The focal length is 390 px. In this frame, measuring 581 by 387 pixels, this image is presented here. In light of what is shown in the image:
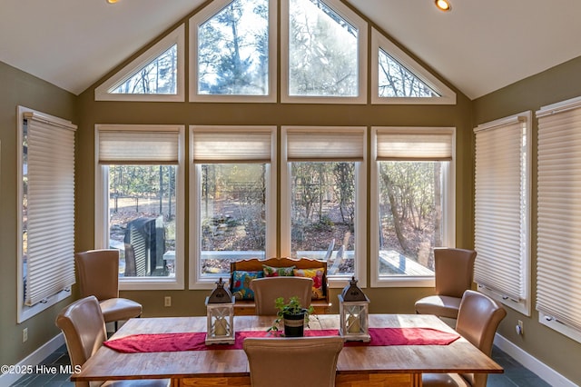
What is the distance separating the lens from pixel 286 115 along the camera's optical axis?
4566 millimetres

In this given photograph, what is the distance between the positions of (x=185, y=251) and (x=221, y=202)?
713 mm

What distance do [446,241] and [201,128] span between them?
3236mm

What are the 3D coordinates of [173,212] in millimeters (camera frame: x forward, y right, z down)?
(4574, -1386, 221)

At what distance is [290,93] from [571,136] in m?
2.81

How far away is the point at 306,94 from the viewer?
15.1 feet

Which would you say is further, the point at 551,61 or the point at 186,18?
the point at 186,18

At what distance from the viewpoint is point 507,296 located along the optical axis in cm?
388

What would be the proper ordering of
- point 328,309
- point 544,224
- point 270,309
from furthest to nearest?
1. point 328,309
2. point 544,224
3. point 270,309

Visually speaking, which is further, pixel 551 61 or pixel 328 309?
pixel 328 309

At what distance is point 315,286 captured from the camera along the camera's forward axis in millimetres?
4258

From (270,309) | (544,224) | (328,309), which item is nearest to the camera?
(270,309)

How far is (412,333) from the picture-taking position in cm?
236

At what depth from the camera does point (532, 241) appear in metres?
3.57

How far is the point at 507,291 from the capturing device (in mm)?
3861

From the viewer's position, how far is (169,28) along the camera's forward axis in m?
4.49

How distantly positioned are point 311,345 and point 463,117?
393 centimetres

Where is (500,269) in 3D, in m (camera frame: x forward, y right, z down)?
(3.99, 2.18, 0.79)

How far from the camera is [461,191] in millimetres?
4676

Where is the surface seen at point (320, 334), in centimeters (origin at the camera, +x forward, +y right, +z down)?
(236, 18, 86)

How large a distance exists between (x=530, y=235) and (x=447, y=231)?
45.9 inches

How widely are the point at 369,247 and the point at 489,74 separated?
2287 mm
